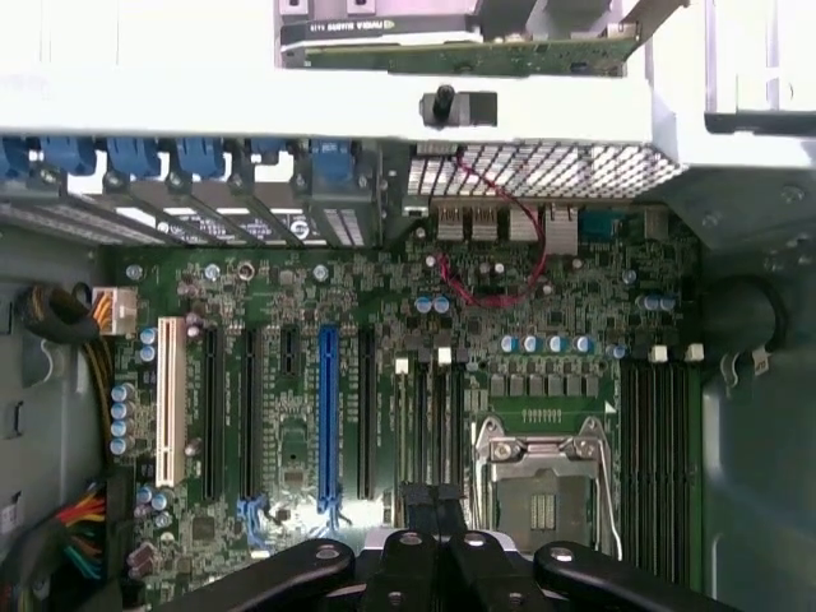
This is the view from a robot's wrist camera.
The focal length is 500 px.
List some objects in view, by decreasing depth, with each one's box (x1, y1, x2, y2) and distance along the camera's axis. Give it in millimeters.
1. red wire: [437, 157, 546, 309], 275 mm
2. green motherboard: [108, 214, 700, 604], 267 mm
3. multicolored cable bundle: [56, 490, 106, 580], 236 mm

